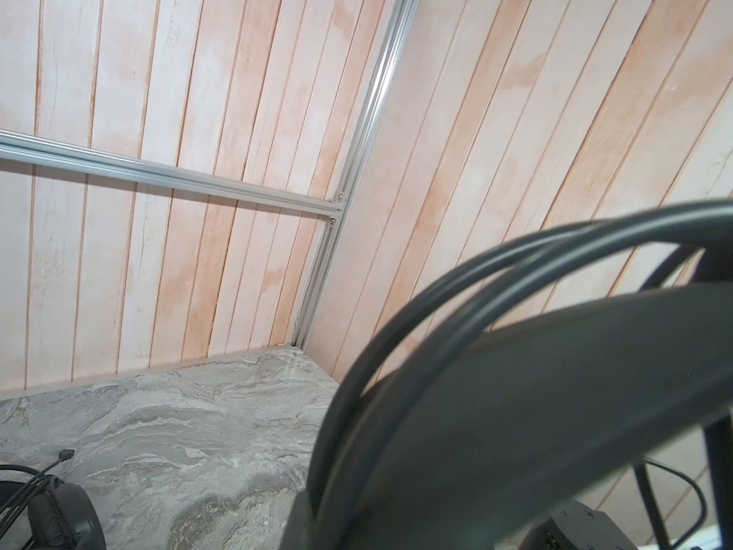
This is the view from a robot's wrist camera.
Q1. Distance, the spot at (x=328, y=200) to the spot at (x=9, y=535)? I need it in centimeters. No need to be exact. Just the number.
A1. 79

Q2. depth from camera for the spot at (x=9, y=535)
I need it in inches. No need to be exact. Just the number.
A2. 15

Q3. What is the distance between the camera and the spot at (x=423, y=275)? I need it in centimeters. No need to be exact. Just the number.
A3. 88

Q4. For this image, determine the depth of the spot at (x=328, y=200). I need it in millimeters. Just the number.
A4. 943

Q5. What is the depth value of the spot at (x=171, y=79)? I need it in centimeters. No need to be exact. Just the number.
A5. 61

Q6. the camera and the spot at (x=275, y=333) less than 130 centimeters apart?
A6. yes

